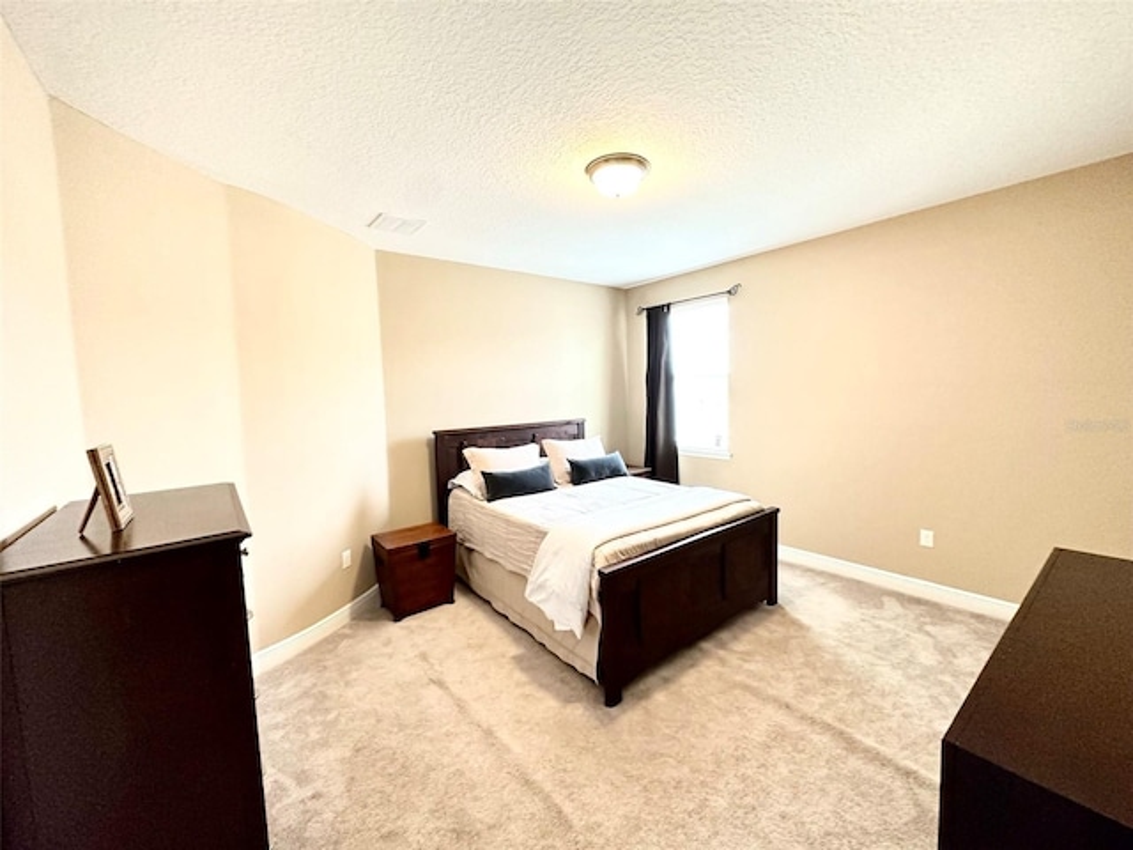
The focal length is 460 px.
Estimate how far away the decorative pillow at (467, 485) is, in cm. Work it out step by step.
Endpoints: (448, 482), (486, 496)
Real size ~ 30.5 cm
Size in pixels = sqrt((486 - 448)**2 + (496 - 482)**2) = 40 px
Distance = focal length * real size / size in pixels = 460 * 30.5 / 40 = 350.8 cm
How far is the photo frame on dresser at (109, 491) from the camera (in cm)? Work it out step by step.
Endpoints: (91, 447), (83, 537)
Real size ~ 22.3 cm
Size in pixels = sqrt((91 - 83)**2 + (537 - 447)**2) = 90 px
Distance = focal length * real size / size in pixels = 460 * 22.3 / 90 = 114.0 cm
